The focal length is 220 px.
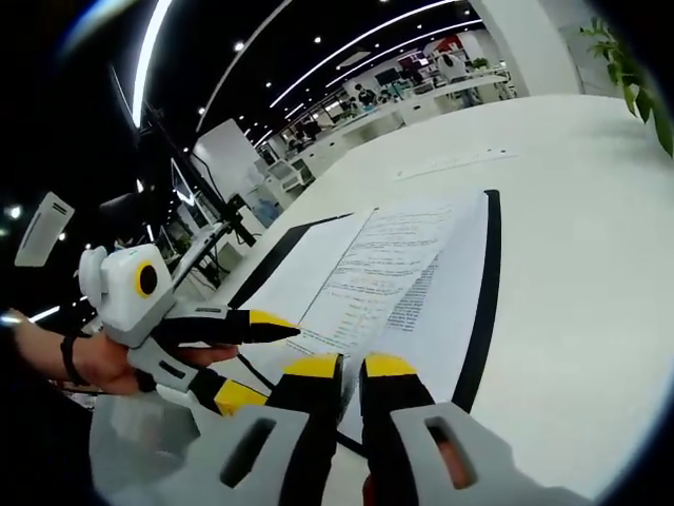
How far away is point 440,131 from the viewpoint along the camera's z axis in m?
0.568

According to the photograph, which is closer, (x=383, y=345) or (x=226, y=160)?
(x=383, y=345)

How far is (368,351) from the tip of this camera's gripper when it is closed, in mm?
55

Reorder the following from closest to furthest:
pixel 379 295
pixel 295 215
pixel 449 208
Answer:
pixel 379 295, pixel 449 208, pixel 295 215

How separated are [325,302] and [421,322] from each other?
0.400 feet

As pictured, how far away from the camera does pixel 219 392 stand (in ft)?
0.362

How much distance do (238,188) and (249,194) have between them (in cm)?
26.2

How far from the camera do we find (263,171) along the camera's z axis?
135.81 inches

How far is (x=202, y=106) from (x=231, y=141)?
3.881 feet

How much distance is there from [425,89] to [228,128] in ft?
13.368

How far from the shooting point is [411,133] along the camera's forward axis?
2.370 ft

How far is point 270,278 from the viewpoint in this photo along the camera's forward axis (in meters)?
0.414

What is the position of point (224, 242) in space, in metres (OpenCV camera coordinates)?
(-1.115, -0.139, 1.850)

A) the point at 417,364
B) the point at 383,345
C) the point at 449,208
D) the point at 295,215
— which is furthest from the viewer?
the point at 295,215

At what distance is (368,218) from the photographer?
1.168 ft

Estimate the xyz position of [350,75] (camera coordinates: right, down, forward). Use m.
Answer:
(0.130, -4.912, 4.516)

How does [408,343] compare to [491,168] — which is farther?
[491,168]

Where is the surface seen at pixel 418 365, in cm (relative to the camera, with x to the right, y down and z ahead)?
(5.3, 7.8, 14.3)

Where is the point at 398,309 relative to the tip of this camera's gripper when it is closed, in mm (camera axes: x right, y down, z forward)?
(44, -16, 67)

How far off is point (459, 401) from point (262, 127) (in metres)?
6.201

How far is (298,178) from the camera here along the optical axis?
3.109m

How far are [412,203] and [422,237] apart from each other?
88 millimetres

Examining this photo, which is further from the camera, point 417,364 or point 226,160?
point 226,160

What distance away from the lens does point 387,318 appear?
0.630 feet

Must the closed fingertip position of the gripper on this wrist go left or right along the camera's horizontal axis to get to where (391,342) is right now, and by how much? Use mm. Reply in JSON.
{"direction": "right", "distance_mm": 34}

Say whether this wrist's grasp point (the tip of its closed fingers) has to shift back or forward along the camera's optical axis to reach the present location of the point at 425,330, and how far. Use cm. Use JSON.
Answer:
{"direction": "forward", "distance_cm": 3.6}

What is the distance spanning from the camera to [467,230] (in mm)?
216
